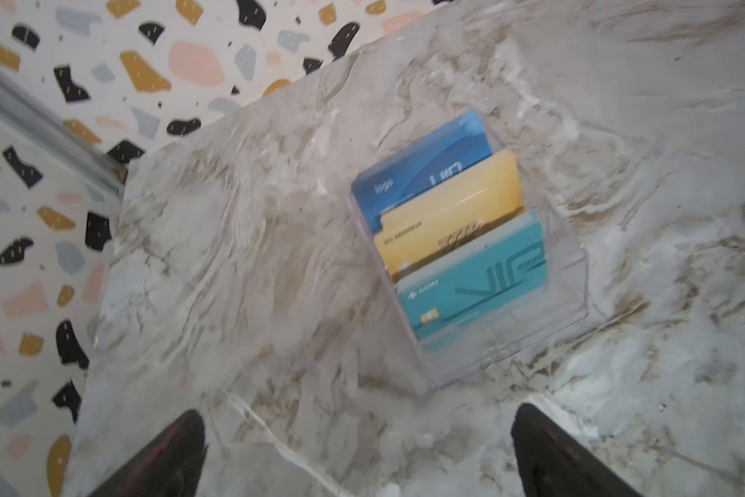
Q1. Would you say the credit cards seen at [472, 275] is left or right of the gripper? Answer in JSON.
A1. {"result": "right"}

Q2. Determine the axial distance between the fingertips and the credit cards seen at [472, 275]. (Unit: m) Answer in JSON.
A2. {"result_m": 0.090}

